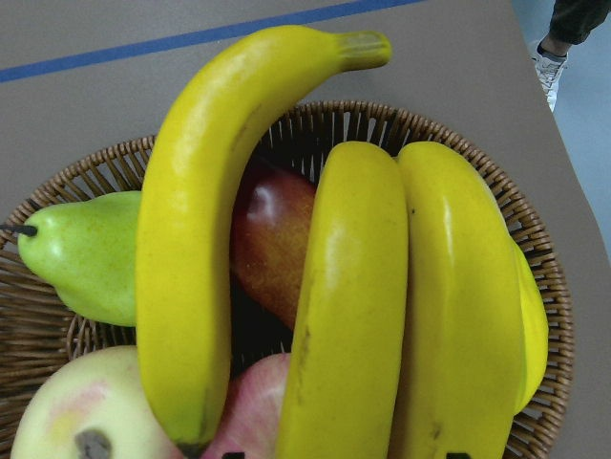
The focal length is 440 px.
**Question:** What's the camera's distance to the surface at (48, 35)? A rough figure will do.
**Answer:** 12 inches

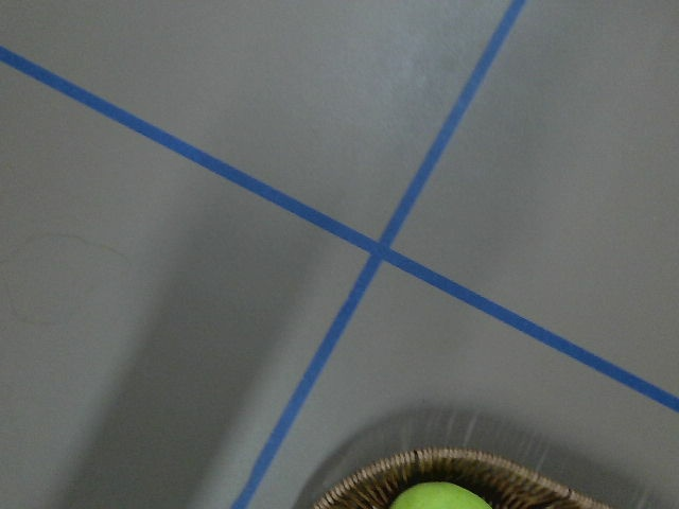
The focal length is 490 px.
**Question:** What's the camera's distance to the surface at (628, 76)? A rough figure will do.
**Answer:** 15 inches

